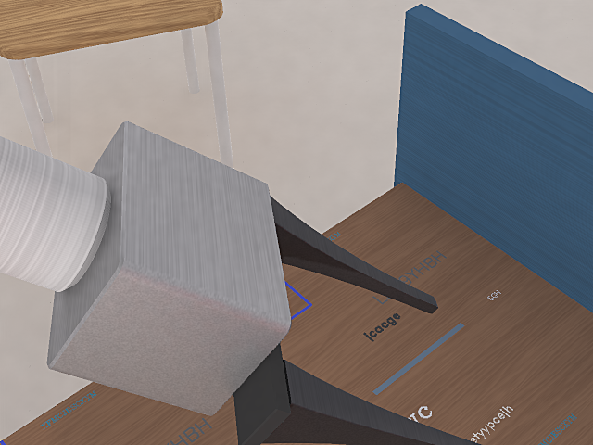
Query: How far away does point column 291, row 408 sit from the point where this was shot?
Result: 28.1 centimeters
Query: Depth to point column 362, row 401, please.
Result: 31.3 centimeters
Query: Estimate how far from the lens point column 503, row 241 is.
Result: 82.3 centimeters
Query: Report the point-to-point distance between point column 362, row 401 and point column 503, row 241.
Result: 54.1 centimeters
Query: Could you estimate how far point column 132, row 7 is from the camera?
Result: 167.9 centimeters
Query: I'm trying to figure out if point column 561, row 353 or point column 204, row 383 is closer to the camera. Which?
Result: point column 204, row 383
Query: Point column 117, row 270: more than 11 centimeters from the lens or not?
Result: yes
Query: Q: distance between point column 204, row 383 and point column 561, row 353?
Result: 52.2 centimeters
